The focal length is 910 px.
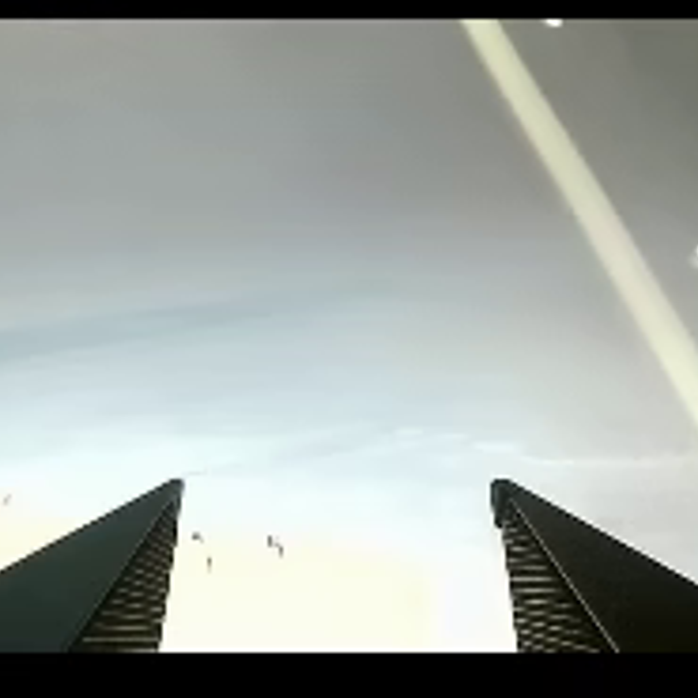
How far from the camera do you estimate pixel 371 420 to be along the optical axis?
0.482m

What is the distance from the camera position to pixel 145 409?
1.518 feet

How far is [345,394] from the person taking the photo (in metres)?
0.488

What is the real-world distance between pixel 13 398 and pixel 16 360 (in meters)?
0.023

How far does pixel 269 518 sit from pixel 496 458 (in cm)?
12.9

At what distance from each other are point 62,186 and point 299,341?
6.95 inches

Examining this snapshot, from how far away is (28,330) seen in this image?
0.479 m

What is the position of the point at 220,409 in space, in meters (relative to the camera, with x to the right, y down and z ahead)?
(-0.067, 0.031, 0.470)

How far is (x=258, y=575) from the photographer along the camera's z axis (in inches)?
16.75

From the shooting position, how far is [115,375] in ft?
1.550

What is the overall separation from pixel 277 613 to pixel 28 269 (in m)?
0.237

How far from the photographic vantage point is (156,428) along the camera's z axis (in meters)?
0.457

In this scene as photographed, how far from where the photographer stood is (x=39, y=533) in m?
0.417

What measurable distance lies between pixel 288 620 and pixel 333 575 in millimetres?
32

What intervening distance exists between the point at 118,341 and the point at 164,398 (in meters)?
0.044

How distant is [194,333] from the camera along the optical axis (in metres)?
0.496

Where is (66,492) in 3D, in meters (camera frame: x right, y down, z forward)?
(-0.136, 0.069, 0.431)

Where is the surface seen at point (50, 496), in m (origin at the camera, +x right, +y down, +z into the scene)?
(-0.143, 0.071, 0.429)
